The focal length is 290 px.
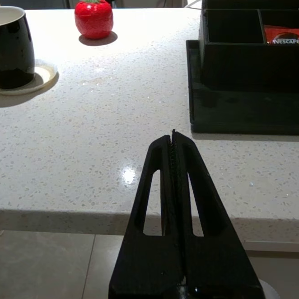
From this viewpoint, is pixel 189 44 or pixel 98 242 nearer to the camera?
pixel 189 44

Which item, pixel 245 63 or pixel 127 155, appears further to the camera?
pixel 245 63

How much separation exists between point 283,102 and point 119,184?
0.797 feet

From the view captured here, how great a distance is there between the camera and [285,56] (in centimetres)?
37.3

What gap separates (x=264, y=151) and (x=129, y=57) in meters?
0.29

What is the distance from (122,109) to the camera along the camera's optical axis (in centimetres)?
38.0

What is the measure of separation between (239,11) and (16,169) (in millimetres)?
362

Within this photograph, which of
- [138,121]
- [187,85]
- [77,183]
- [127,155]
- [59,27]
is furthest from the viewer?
[59,27]

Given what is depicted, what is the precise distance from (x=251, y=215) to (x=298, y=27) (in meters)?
0.32

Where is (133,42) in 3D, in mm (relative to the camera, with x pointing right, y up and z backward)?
(-30, 200, -541)

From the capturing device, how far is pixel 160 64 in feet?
1.53

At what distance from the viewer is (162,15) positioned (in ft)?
2.12

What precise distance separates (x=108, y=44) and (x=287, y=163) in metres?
0.39

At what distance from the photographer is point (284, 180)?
27.9cm

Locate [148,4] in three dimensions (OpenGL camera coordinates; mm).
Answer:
(-5, 881, -1755)

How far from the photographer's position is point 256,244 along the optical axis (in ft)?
0.91

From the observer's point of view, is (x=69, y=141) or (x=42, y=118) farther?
(x=42, y=118)

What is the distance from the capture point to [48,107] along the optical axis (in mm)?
394

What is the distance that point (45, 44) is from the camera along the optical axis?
55.5 cm

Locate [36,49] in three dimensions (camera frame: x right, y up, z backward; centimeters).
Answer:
(-21.1, 18.8, -53.8)

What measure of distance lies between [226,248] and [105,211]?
0.643ft

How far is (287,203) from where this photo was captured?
260 mm

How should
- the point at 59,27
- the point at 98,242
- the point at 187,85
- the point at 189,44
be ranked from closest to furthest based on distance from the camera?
1. the point at 187,85
2. the point at 189,44
3. the point at 59,27
4. the point at 98,242
